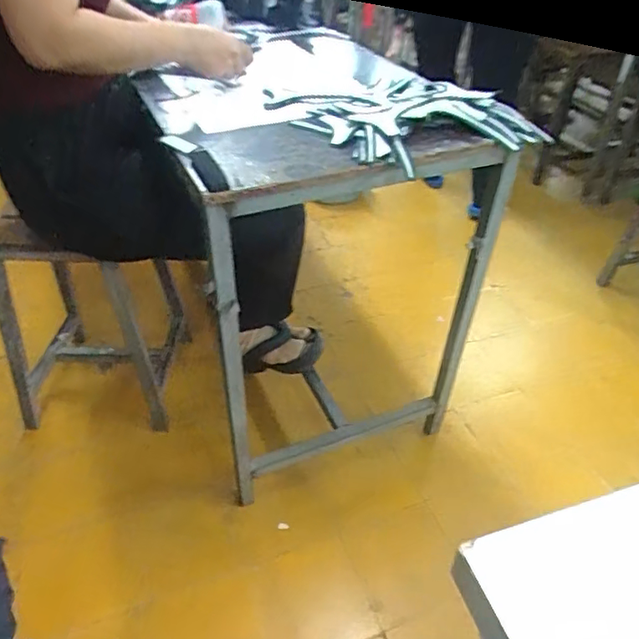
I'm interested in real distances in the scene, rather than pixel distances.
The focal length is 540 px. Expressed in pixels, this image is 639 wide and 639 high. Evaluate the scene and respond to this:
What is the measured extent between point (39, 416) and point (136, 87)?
77.2 cm

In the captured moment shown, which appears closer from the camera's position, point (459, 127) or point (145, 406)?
point (459, 127)

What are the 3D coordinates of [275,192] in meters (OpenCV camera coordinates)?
(-0.054, -0.155, 0.663)

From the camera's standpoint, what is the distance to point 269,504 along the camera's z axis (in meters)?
1.09

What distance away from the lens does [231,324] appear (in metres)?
0.79

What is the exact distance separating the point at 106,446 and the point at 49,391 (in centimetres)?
22.8

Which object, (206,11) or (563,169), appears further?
(563,169)

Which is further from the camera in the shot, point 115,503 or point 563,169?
point 563,169

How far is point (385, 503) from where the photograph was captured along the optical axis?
111.6 centimetres

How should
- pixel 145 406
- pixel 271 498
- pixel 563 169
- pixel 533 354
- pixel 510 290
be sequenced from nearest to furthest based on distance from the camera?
pixel 271 498, pixel 145 406, pixel 533 354, pixel 510 290, pixel 563 169

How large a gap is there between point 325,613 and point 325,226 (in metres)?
1.20

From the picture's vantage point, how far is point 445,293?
1.55 meters

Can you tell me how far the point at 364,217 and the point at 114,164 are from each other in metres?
1.08

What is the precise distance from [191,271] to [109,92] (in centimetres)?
45.5

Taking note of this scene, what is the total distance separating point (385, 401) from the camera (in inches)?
51.52

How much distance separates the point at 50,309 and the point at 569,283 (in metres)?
1.59

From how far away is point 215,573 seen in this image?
3.433 feet

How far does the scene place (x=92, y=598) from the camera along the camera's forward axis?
3.409 feet

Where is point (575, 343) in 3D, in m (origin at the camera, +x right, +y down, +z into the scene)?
(0.659, 0.062, 1.400)

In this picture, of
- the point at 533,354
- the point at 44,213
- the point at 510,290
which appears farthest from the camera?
the point at 510,290

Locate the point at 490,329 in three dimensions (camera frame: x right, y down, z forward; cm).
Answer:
(45.7, 2.8, 145.1)

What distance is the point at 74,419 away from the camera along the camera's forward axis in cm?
127.7

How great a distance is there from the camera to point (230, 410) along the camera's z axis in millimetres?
910
